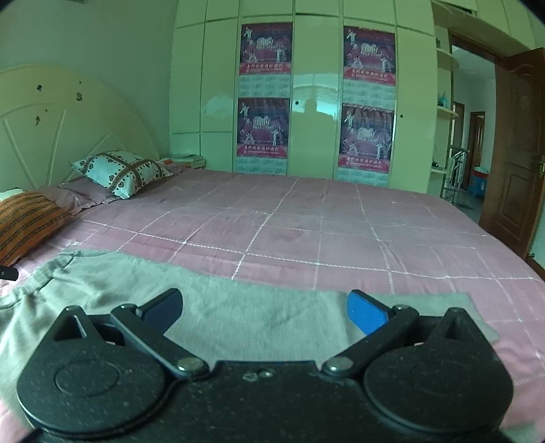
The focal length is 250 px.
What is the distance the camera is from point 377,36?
51.17 inches

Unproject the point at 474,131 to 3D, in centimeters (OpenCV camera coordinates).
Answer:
(468.6, -229.9, 397.9)

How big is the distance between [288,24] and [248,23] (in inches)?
11.92

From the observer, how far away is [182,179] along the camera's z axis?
46.41 inches

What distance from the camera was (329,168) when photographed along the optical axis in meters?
1.79

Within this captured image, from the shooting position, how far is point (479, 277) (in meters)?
0.44

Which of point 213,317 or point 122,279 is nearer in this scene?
point 213,317

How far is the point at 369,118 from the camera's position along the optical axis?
1582 millimetres

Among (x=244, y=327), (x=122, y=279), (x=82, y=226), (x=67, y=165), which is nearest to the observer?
(x=244, y=327)

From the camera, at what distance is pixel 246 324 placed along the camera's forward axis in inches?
14.02

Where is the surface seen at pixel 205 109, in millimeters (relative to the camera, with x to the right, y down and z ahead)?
(-486, -968, 1788)

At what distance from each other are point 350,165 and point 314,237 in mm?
1319

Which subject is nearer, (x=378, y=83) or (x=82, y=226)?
(x=82, y=226)

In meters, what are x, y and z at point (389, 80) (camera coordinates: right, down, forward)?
(0.875, -1.096, 1.429)

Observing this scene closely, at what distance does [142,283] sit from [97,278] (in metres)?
0.10

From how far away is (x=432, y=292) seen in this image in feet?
1.36

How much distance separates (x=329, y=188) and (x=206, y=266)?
0.76m

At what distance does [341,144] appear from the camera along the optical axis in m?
1.70

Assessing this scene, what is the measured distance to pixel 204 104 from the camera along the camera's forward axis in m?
1.77

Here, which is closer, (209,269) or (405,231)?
(209,269)

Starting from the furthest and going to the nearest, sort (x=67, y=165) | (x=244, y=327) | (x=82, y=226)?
(x=67, y=165)
(x=82, y=226)
(x=244, y=327)

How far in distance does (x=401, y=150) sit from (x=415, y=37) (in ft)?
3.09

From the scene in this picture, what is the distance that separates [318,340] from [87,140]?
4.773 feet
